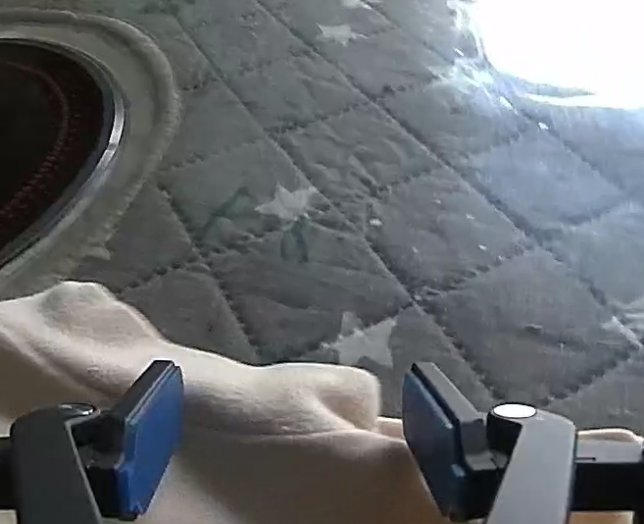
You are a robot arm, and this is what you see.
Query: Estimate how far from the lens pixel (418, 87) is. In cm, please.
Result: about 32.5 cm
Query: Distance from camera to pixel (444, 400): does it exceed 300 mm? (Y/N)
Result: N
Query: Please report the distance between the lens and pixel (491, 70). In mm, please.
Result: about 337 mm
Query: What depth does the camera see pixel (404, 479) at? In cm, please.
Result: about 15.4 cm
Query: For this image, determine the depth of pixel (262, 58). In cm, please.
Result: about 34.9 cm
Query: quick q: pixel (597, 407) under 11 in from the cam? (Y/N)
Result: Y
